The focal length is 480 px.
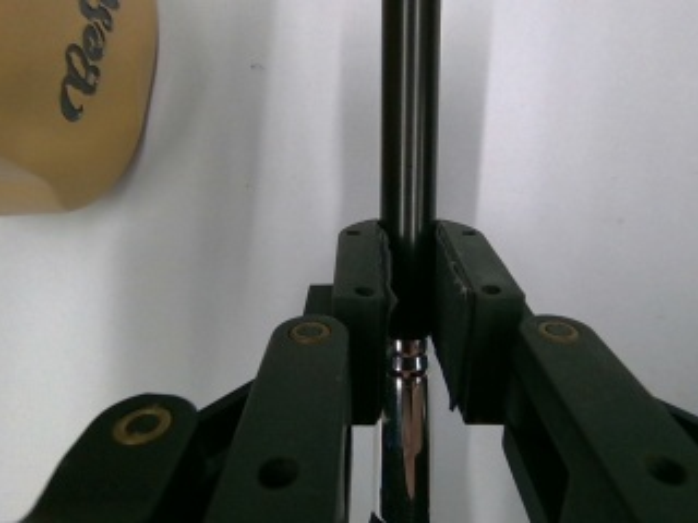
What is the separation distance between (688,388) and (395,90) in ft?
0.369

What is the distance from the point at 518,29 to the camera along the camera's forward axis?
4.83 inches

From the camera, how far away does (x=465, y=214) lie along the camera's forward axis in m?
0.127

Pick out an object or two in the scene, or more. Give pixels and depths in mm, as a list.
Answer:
- dark metal pen (408, 131): 91 mm
- tan cup (20, 99): 92 mm

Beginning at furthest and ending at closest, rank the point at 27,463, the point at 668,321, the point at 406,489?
the point at 27,463 > the point at 668,321 > the point at 406,489

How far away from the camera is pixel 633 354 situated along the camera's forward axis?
0.408 ft

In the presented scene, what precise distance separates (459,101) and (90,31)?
3.43 inches

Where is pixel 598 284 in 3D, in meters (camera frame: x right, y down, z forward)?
(0.068, 0.006, 0.124)

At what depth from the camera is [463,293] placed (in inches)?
3.05

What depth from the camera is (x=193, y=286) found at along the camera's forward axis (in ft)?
0.450

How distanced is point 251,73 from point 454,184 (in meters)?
0.064

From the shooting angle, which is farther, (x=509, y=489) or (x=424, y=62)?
(x=509, y=489)

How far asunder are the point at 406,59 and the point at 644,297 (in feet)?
0.298

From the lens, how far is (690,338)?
12.2cm

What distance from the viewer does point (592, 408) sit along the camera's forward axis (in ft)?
0.180

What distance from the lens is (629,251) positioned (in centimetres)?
12.3

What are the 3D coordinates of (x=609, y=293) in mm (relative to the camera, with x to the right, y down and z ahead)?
(71, 9, 124)

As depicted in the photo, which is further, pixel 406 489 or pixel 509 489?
pixel 509 489
